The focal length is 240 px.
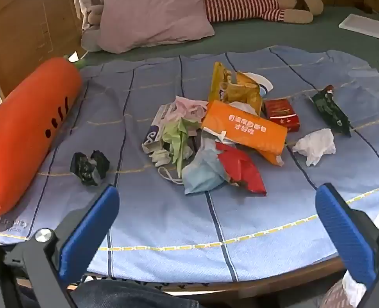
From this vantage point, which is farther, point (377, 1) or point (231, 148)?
point (377, 1)

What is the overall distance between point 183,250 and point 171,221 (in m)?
0.051

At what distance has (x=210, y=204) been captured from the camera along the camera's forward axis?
359mm

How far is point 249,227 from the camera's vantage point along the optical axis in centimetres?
32.1

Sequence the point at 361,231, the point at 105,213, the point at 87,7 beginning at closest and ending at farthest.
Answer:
the point at 361,231, the point at 105,213, the point at 87,7

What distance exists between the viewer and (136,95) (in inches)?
24.54

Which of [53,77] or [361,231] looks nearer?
[361,231]

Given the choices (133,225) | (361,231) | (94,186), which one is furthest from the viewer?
(94,186)

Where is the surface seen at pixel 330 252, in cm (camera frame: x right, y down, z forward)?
(18.7, 14.4, 27.0)

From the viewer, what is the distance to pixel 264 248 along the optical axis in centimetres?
29.6

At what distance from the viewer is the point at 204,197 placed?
37.2 centimetres

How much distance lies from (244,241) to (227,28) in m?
0.944

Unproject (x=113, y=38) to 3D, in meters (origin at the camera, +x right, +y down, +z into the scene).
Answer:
(-0.327, -0.462, 0.876)

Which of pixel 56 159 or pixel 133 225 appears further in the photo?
pixel 56 159

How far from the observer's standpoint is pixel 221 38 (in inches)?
34.25

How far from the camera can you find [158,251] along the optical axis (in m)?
0.315

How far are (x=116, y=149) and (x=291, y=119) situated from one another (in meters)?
0.354

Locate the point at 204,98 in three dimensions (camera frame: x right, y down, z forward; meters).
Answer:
(0.036, -0.134, 0.568)

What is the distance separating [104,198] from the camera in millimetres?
102

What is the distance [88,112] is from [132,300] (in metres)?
0.508

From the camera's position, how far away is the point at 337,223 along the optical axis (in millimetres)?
84

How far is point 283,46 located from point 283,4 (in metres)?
0.488

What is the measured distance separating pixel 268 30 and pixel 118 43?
65.1 cm
